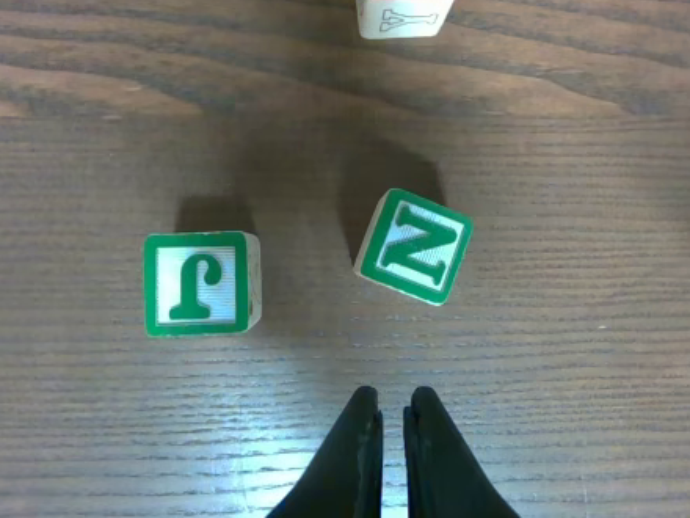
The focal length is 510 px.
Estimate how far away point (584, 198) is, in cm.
19.7
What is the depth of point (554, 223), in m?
0.195
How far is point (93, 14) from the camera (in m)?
0.179
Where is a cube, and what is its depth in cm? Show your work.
Pixel: (203, 266)
Opposite edges: (200, 232), (205, 333)
Size in pixels = sqrt((205 - 200)^2 + (333 - 232)^2) = 101 px
Actual size ≈ 2.9 cm
Depth = focal length * actual size / size in pixels = 510 * 2.9 / 101 = 14.6 cm
